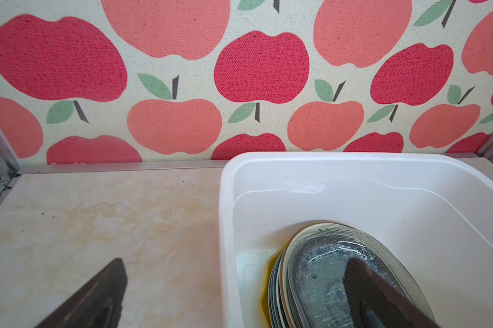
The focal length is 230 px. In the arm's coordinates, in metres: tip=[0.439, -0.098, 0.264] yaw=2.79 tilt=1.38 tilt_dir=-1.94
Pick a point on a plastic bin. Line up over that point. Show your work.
Plastic bin: at (481, 255)
Going straight down, the gripper lands at: (224, 325)
Gap right in the picture ≈ 0.305 m
Gap up in the picture ≈ 0.089 m
Picture right, in the arm's axes = (cos(yaw), sin(yaw)) = (cos(2.79), sin(2.79)) = (-0.939, 0.344)
Picture up, in the arm's axes = (-sin(yaw), cos(yaw)) = (-0.344, -0.939)
Move = gap right * picture right + gap up * picture up = 0.305 * (-0.939, 0.344) + 0.089 * (-0.344, -0.939) = (-0.317, 0.021) m
Target = tip + move = (0.439, -0.098) + (-0.317, 0.021) = (0.122, -0.077) m
Length of the move = sqrt((-0.317)^2 + 0.021^2) = 0.318 m
Lined up before the move (within 0.02 m)? 0.318 >= 0.02, so no
